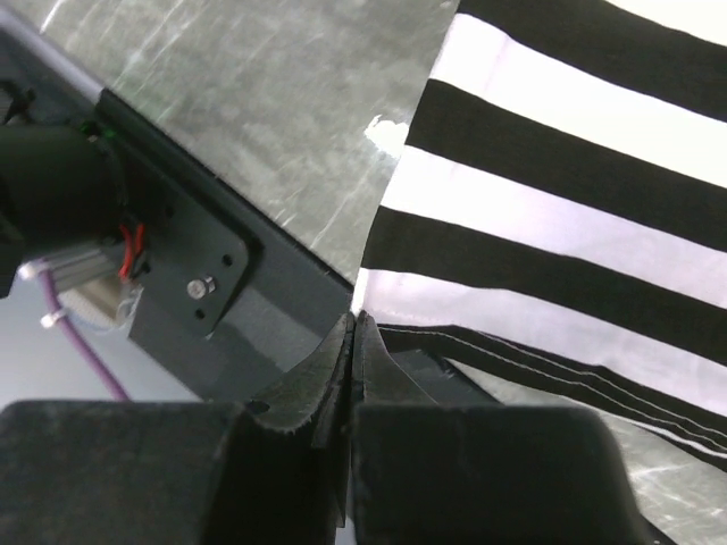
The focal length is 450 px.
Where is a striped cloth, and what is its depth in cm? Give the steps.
Location: (546, 250)
Endpoints: (535, 387), (667, 21)
Size in the image = √((667 - 535)² + (387 - 21)²) = 389 px
True size ≈ 14.3 cm
Depth = focal length · true size / size in the image = 450 · 14.3 / 389 = 16.5 cm
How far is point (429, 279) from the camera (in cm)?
19.1
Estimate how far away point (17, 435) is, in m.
0.03
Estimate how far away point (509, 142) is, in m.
0.17
